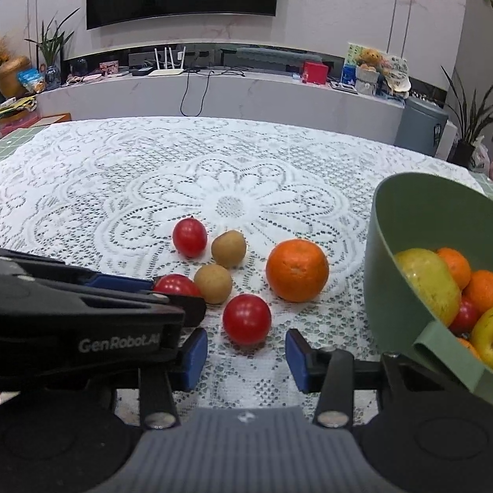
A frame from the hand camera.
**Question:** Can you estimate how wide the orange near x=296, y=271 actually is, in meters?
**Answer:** about 0.04 meters

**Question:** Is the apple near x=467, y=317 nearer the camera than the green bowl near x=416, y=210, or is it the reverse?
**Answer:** the apple

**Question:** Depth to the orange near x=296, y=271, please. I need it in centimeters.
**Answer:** about 19 centimeters

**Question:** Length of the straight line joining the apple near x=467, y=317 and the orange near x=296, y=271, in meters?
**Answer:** about 0.14 meters

